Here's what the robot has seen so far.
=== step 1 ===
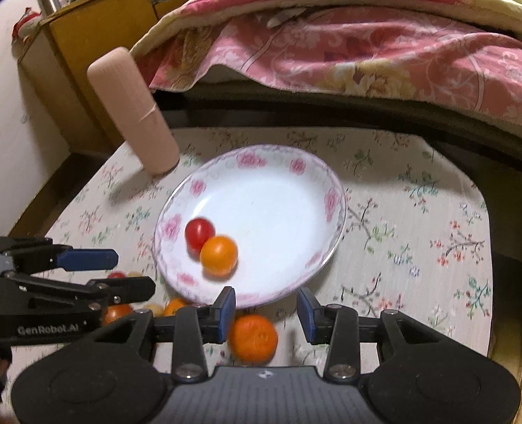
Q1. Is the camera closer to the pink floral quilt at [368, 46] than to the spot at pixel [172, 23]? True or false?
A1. true

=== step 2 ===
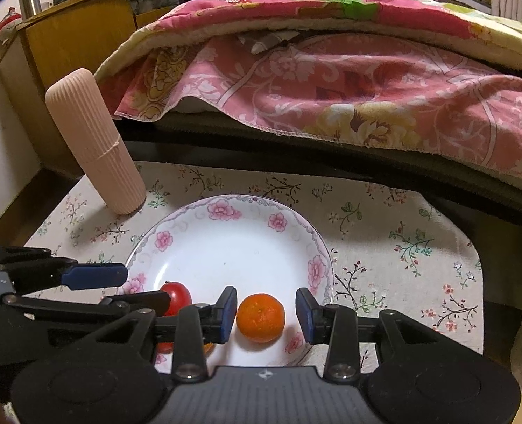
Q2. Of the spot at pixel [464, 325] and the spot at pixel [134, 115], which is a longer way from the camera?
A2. spot at pixel [134, 115]

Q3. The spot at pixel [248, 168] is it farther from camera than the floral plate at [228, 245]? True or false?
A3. true

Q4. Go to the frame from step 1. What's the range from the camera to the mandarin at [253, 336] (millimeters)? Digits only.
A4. 167

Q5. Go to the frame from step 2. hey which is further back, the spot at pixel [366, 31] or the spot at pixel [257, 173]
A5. spot at pixel [257, 173]

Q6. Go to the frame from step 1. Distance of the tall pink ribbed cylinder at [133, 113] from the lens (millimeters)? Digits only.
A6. 277

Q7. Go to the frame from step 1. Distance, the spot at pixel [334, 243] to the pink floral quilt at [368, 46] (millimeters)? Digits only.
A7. 193

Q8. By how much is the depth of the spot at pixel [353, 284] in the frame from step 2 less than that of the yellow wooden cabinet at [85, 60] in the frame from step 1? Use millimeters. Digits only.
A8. 301

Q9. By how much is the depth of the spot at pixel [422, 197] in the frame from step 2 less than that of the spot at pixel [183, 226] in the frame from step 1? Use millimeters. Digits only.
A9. 63

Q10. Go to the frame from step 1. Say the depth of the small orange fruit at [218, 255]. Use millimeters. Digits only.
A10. 212

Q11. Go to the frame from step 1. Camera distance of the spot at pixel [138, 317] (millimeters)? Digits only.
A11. 81

